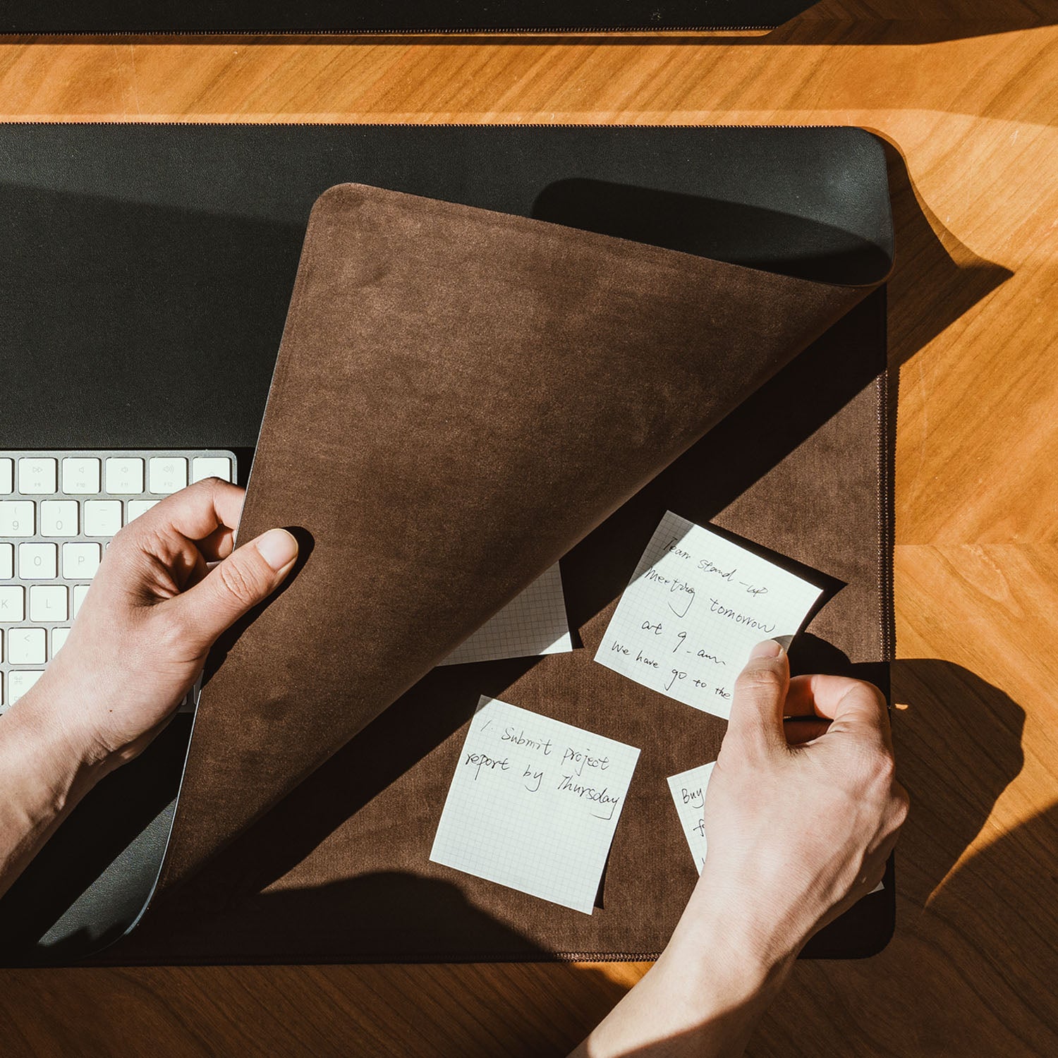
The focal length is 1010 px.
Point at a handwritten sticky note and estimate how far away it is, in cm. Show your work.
Pixel: (700, 615)
Endpoints: (607, 666), (781, 568)
Apparent span = sqrt((781 - 607)^2 + (666 - 568)^2) = 200 px
Physical span ≈ 8.8 cm
Depth = focal length * physical span / apparent span = 1010 * 8.8 / 200 = 44.4 cm
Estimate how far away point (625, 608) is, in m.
0.448
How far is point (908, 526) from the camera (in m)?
0.468
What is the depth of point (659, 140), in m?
0.451
